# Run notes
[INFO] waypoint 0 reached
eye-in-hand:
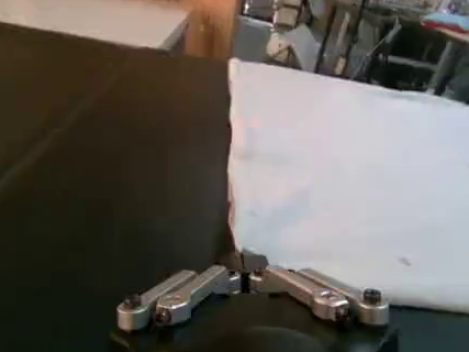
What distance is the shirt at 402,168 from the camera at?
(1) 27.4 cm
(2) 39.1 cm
(2) 39.1 cm
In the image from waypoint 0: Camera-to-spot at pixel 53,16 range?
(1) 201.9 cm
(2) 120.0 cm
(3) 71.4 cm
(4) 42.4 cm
(3) 71.4 cm
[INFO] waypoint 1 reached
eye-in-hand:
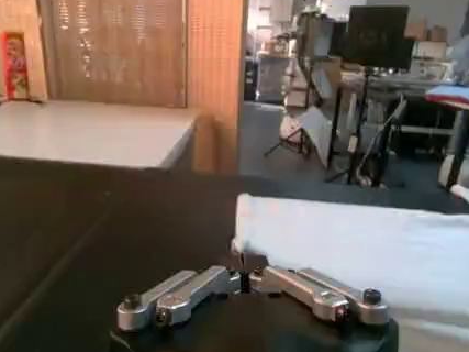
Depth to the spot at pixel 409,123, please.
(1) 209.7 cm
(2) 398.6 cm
(2) 398.6 cm
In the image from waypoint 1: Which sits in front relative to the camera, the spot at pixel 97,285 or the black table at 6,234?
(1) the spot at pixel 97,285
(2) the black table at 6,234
(1) the spot at pixel 97,285
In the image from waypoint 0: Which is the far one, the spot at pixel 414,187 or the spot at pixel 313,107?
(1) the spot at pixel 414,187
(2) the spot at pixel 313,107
(2) the spot at pixel 313,107
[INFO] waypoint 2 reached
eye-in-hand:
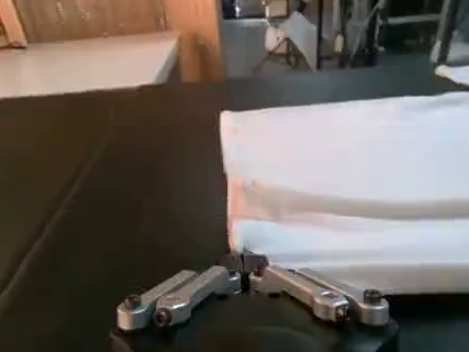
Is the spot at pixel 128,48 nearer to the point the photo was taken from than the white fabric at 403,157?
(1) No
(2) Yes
(1) No
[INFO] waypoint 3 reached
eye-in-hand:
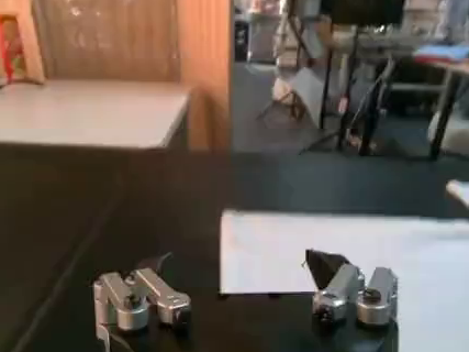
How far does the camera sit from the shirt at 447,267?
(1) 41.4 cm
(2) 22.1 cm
(1) 41.4 cm
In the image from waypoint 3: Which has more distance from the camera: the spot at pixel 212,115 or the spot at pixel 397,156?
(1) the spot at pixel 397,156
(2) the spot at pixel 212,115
(1) the spot at pixel 397,156
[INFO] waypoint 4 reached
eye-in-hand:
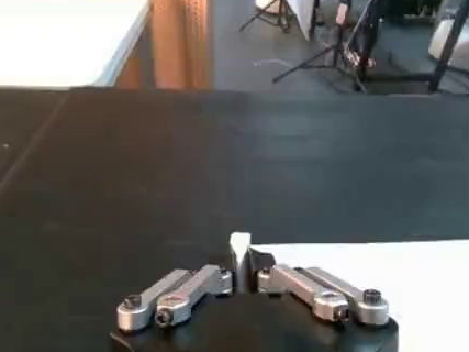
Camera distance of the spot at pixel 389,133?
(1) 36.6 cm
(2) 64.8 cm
(1) 36.6 cm
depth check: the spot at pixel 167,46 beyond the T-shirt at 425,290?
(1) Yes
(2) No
(1) Yes
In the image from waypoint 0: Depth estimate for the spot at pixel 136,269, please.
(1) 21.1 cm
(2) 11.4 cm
(1) 21.1 cm
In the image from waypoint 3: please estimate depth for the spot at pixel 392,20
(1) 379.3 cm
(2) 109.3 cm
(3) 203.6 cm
(1) 379.3 cm
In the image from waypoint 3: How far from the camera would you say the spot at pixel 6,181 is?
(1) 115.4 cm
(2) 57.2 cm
(2) 57.2 cm
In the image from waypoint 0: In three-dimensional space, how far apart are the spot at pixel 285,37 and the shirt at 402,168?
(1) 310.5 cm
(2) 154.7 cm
(1) 310.5 cm
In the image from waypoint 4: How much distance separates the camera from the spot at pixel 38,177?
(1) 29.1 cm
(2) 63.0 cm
(1) 29.1 cm
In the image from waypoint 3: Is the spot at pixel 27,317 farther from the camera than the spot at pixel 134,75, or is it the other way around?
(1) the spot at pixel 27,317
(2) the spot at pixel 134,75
(2) the spot at pixel 134,75
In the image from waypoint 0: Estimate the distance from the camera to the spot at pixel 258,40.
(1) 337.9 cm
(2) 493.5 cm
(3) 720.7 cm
(2) 493.5 cm
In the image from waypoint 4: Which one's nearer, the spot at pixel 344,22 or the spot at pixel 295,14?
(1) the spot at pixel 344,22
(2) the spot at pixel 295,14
(1) the spot at pixel 344,22
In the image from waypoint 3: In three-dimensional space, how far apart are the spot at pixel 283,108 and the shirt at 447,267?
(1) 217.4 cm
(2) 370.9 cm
(2) 370.9 cm
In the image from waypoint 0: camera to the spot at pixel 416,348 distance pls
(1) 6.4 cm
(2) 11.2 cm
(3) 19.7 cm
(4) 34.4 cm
(3) 19.7 cm
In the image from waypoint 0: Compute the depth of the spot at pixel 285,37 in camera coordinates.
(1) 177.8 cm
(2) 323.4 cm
(2) 323.4 cm
